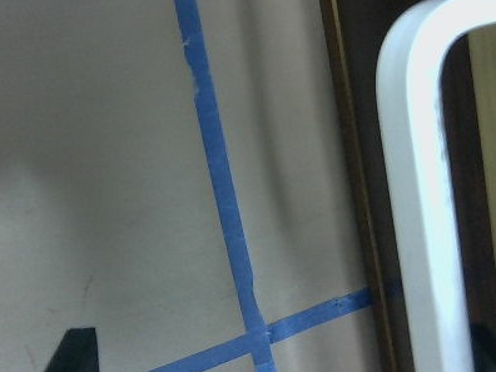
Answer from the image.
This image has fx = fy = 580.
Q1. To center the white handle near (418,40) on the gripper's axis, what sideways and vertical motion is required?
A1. 33 mm to the right; 81 mm up

